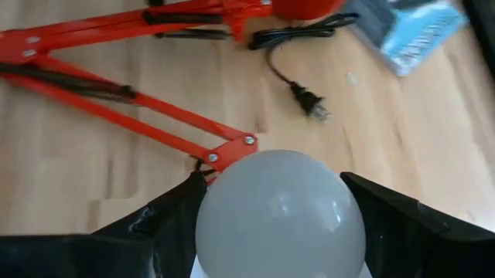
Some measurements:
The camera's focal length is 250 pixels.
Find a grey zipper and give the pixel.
no grey zipper in this image
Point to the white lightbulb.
(278, 220)
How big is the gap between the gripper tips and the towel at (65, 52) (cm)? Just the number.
not found
